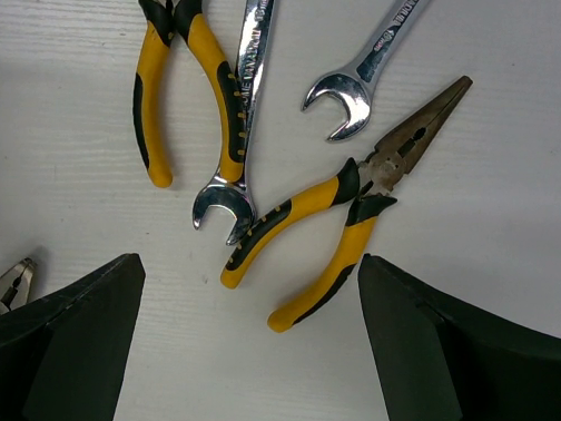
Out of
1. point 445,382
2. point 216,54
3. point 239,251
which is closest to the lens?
point 445,382

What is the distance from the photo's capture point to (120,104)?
0.753 feet

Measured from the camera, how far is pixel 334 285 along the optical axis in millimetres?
237

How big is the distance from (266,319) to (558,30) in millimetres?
212

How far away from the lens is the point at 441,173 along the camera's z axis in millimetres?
237

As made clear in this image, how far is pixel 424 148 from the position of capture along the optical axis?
0.23 m

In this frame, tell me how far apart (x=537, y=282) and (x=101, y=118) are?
0.831 ft

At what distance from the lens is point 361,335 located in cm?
25.5

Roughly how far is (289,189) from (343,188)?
2.9 cm

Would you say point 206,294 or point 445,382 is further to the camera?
point 206,294

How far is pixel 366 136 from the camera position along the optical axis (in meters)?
0.23

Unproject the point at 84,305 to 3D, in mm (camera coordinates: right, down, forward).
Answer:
(-45, 22, 97)

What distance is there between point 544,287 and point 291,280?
138 millimetres

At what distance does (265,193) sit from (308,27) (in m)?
0.09

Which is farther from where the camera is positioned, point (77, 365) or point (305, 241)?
point (305, 241)

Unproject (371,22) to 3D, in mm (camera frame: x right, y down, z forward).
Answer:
(46, -95, 222)

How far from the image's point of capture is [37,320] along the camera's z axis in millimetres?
85

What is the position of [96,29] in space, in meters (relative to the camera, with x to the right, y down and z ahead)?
(-0.097, -0.095, 0.222)

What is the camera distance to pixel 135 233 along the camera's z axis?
0.799 feet

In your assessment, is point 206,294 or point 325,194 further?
point 206,294

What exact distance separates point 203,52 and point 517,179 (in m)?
0.17

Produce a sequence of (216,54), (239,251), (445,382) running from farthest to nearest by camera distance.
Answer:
(239,251), (216,54), (445,382)

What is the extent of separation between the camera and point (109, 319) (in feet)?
0.38
